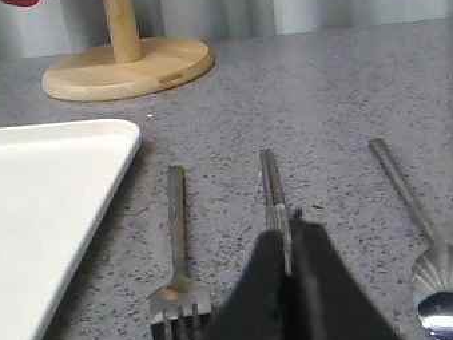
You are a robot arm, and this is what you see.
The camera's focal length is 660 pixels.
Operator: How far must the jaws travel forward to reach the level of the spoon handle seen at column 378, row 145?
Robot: 26.7 cm
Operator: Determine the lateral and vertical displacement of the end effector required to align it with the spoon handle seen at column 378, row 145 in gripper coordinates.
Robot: 5.5 cm to the right / 9.8 cm down
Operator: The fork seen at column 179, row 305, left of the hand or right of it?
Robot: left
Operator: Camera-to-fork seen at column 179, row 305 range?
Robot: 25.4 cm
